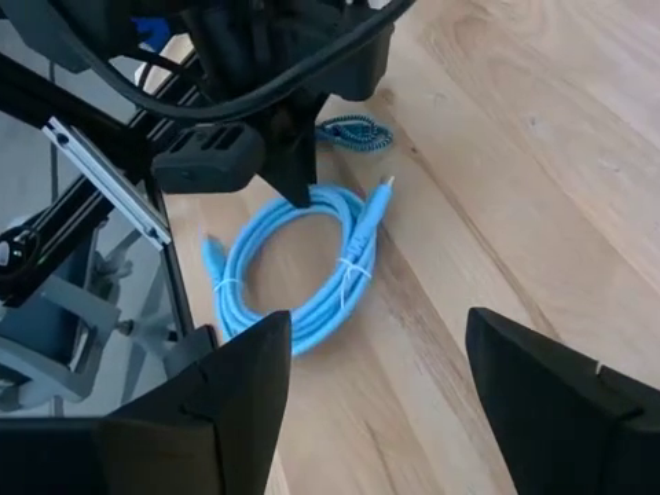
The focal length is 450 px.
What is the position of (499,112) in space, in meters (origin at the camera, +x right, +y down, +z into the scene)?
(0.106, -0.085, 0.278)

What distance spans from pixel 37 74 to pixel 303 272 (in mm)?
297

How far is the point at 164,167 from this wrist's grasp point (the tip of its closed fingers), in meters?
0.161

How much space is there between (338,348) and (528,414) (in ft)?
0.716

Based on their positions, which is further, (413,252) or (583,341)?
(413,252)

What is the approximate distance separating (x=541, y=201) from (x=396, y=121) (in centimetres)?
12.1

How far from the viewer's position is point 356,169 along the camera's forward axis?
12.96 inches

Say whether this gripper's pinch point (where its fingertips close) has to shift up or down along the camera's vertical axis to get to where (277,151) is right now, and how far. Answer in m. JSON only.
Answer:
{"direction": "up", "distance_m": 0.076}

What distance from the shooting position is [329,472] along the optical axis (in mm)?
268

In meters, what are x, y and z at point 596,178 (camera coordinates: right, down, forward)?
(0.142, -0.037, 0.235)

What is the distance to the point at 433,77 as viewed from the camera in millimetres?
316

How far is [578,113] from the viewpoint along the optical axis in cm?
25.1

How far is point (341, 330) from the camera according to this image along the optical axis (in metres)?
0.294

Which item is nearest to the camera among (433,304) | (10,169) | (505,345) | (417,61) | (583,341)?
(505,345)

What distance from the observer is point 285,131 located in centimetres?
26.3

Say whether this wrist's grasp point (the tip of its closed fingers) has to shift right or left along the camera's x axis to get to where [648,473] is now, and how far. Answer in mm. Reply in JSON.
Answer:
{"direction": "right", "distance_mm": 26}

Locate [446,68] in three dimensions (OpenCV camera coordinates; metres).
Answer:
(0.082, -0.126, 0.312)

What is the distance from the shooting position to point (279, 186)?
0.309 m

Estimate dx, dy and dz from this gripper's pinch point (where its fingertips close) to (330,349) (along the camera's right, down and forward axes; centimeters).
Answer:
(-1.1, 4.8, 18.5)

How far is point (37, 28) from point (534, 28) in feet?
0.898

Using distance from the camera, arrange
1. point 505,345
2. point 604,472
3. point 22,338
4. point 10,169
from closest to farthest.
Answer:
point 604,472, point 505,345, point 22,338, point 10,169

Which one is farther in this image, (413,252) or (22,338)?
(22,338)

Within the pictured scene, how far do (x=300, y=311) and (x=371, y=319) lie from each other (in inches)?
1.80

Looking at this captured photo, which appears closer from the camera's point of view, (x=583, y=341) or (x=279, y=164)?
(x=583, y=341)

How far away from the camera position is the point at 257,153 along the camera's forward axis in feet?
0.731

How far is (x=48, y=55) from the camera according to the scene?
0.184 m

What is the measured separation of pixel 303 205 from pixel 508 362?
0.833 ft
